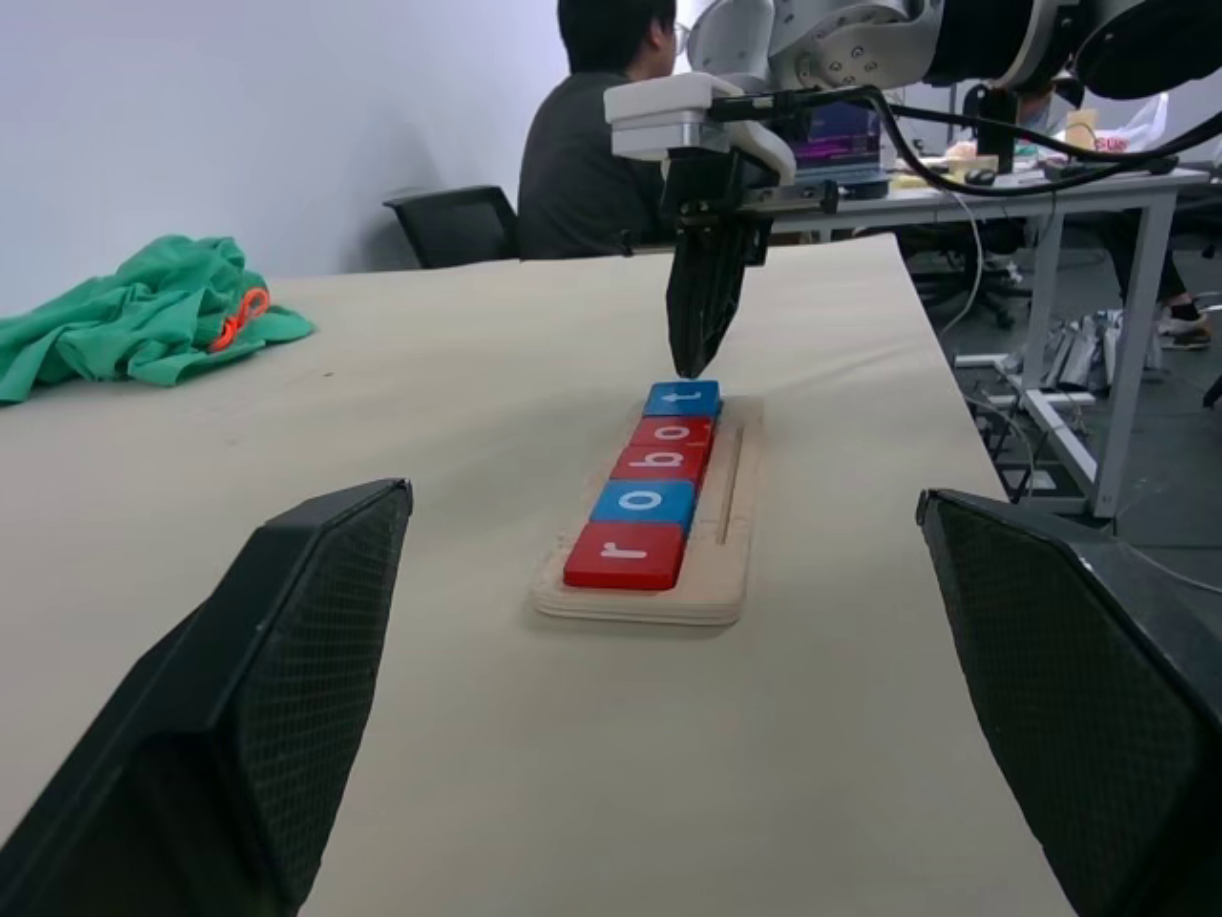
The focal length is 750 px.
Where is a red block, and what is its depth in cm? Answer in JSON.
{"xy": [617, 554], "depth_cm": 21.8}
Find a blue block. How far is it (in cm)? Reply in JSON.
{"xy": [631, 501], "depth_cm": 24.9}
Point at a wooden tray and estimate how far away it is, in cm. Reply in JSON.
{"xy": [707, 597], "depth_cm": 20.2}
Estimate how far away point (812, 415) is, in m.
0.334
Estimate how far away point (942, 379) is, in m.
0.358
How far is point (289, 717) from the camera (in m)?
0.064
